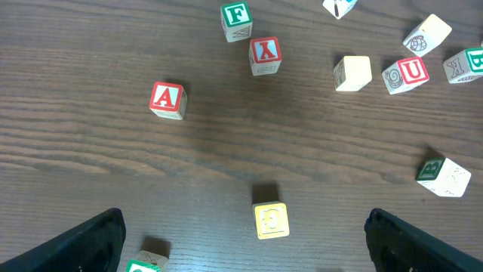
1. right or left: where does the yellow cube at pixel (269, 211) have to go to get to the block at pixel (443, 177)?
Right
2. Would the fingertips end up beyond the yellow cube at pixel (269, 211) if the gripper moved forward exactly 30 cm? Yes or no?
Yes
